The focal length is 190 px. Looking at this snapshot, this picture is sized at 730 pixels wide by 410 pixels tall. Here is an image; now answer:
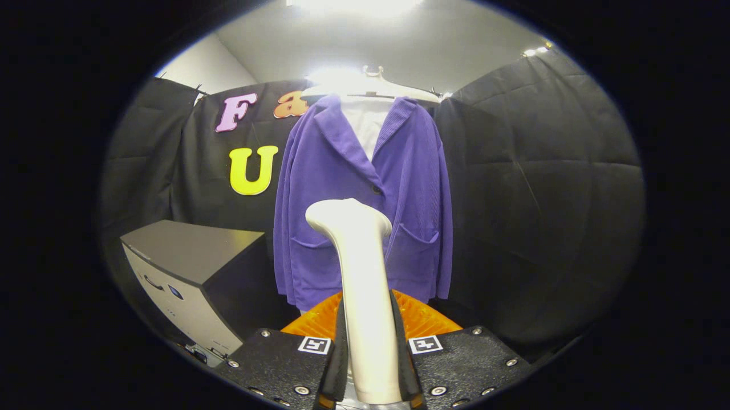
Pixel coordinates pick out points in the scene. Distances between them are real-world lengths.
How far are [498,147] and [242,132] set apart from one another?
4.351 feet

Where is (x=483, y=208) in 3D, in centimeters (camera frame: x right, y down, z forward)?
(51.3, -2.2, 73.6)

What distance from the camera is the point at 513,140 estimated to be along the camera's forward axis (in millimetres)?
526

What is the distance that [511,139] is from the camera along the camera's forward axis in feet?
1.757

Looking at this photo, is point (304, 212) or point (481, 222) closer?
point (304, 212)

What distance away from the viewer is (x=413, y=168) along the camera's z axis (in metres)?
0.382

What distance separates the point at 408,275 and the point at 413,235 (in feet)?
0.386

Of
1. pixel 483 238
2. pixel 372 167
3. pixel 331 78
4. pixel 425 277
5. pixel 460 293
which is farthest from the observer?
pixel 331 78

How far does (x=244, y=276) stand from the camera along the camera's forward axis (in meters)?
0.325

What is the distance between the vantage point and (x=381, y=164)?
15.05 inches

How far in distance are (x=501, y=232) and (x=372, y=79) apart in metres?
0.768

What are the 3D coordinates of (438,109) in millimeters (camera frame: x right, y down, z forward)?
(487, -845, 1072)

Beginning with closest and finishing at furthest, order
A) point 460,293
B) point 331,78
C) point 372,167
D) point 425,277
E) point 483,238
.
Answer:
point 372,167 → point 425,277 → point 483,238 → point 460,293 → point 331,78

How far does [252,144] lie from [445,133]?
1.166m

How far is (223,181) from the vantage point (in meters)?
0.796

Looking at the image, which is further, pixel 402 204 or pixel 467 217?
pixel 467 217

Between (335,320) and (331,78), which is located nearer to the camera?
(335,320)

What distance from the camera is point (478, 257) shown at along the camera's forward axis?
731mm

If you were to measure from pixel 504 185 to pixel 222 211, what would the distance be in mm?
1386

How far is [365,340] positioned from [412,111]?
0.458m

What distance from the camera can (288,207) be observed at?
379mm

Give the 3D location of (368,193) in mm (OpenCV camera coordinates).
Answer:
(-4, -44, 384)

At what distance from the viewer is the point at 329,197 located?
387 millimetres
